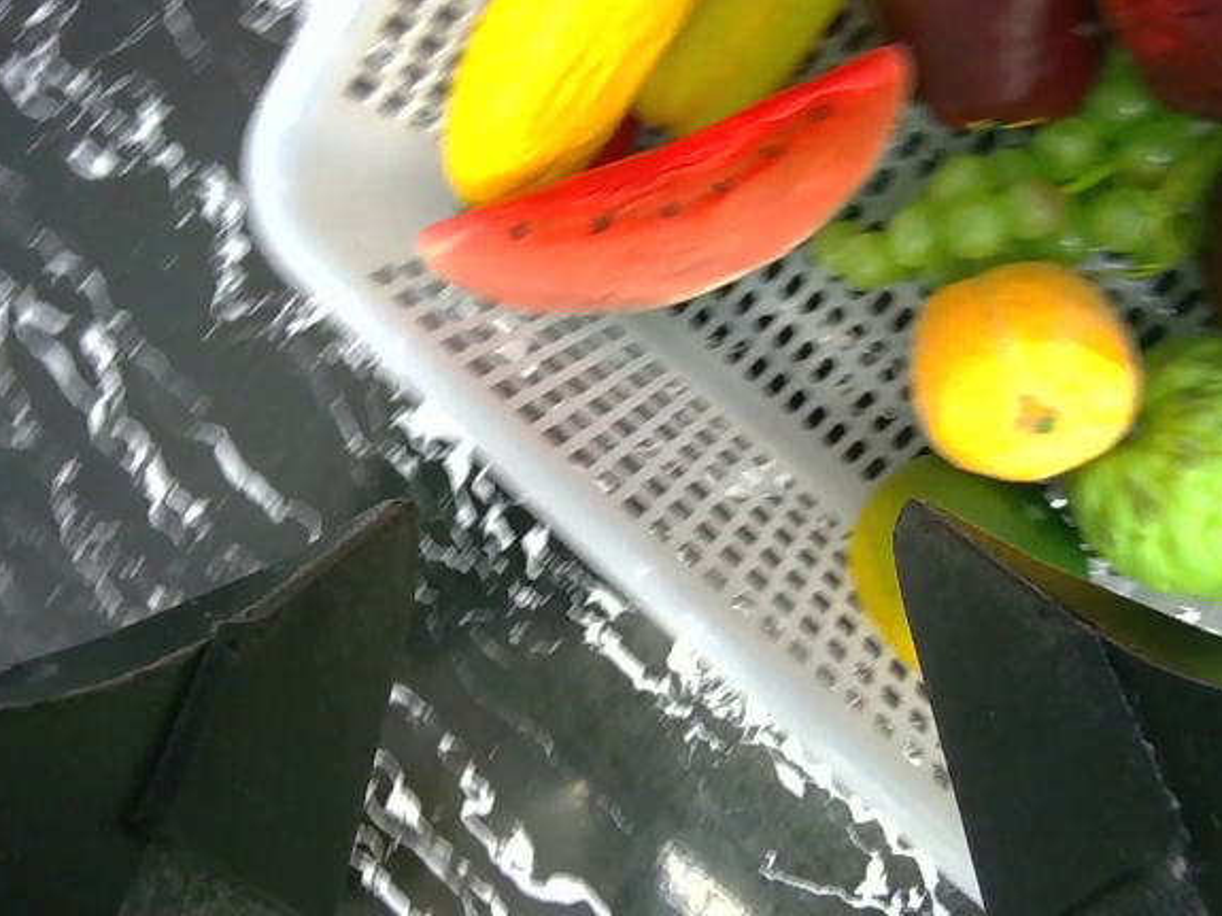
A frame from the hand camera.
Seen through the back of a slide of this image, which side holds the yellow fruit at (1027,379), left or right?
Left
If something struck the yellow fruit at (1027,379) on its right as seen in the photo, would the yellow fruit at (1027,379) move toward the middle or the edge of the frame?
The middle
